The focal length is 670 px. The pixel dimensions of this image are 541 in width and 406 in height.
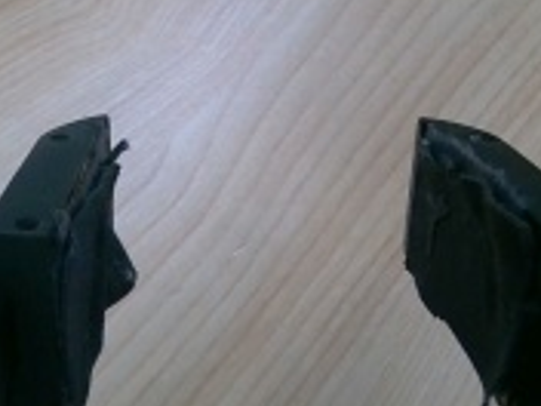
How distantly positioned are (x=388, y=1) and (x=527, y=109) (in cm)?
5.8

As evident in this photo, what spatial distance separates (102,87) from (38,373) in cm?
12.9

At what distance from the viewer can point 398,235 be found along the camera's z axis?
20.4cm

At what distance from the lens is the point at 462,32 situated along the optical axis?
0.233 metres

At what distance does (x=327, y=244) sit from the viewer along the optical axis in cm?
19.7

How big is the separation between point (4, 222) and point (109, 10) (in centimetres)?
14.1

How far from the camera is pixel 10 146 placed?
0.180m

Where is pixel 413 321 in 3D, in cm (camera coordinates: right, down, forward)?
(4.0, 3.3, 19.8)

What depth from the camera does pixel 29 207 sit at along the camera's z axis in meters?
0.078

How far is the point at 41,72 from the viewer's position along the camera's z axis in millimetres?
188

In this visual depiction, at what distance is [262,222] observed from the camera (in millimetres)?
194

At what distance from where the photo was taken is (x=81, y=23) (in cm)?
19.6

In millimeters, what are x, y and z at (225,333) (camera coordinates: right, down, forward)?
(-13, 35, 182)

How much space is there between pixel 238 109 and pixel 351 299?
0.065 meters

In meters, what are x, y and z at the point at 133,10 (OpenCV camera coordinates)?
(-0.043, -0.060, 0.202)

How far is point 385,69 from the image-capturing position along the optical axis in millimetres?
220

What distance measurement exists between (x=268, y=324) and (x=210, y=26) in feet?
0.307

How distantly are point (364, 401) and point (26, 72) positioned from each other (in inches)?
5.22
